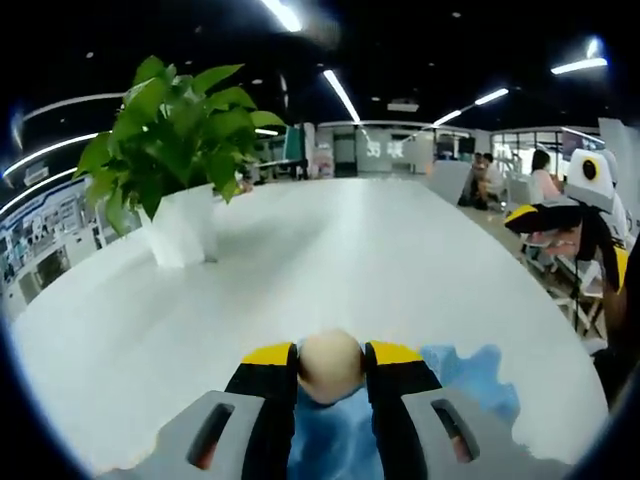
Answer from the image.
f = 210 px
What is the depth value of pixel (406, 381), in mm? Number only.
64

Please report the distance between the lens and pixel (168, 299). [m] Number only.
0.264

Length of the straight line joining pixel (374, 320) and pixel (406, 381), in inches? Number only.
7.1

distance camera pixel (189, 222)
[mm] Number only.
285

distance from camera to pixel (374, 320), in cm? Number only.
23.9

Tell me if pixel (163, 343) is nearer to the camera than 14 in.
Yes

